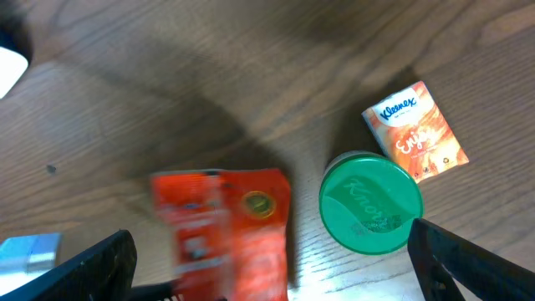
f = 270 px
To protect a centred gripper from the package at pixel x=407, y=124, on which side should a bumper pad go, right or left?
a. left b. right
b
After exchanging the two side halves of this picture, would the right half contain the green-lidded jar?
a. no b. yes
a
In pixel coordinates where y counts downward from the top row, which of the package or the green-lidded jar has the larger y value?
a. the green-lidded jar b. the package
a
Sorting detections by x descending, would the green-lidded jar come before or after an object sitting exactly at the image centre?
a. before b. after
a
